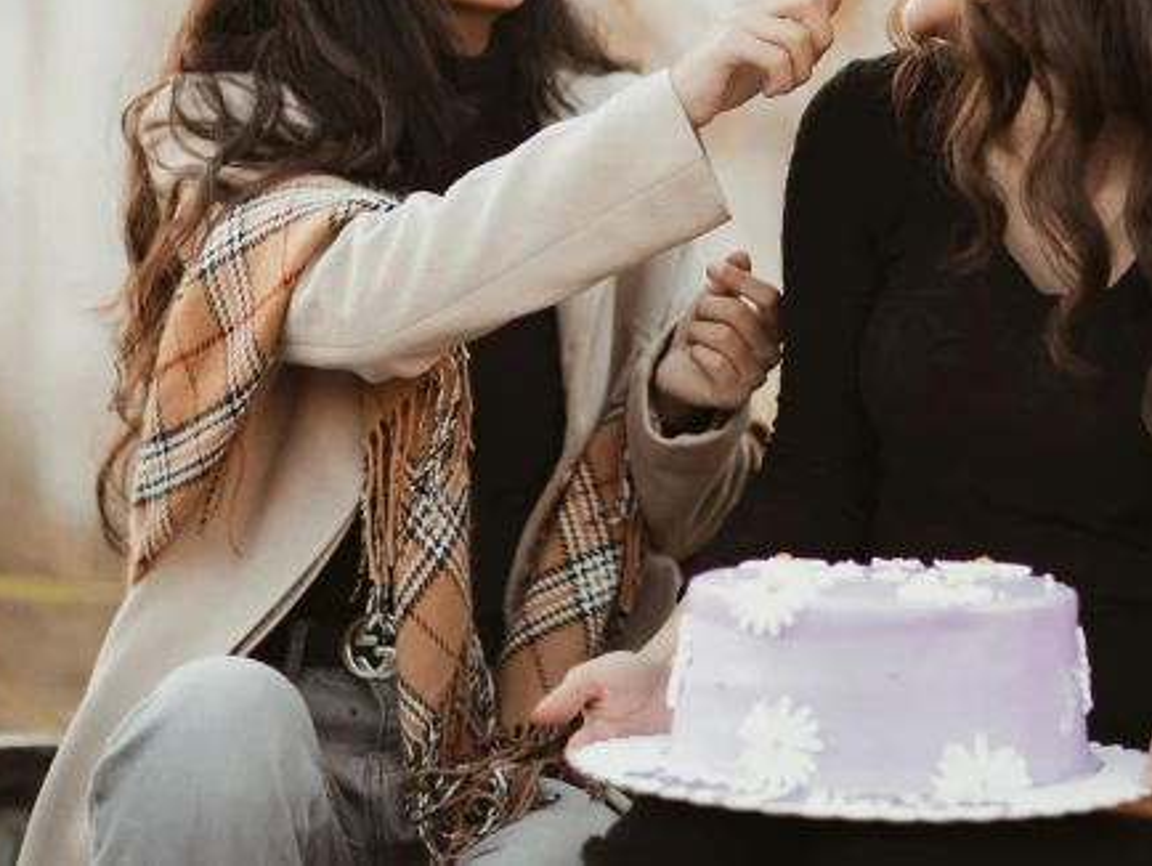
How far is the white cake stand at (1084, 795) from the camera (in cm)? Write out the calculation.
Edges: (582, 777), (1151, 788)
True size: about 28.9 cm
Size in the image = sqrt((1151 - 582)^2 + (788 - 777)^2) = 569 px
Focal length: about 4950 px
Depth = focal length * true size / size in the image = 4950 * 28.9 / 569 = 251.4 cm
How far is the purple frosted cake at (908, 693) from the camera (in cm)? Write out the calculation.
Edges: (671, 674), (1090, 682)
True size: about 21.5 cm
Size in the image = sqrt((1090 - 671)^2 + (682 - 674)^2) = 419 px
Depth = focal length * true size / size in the image = 4950 * 21.5 / 419 = 254.0 cm
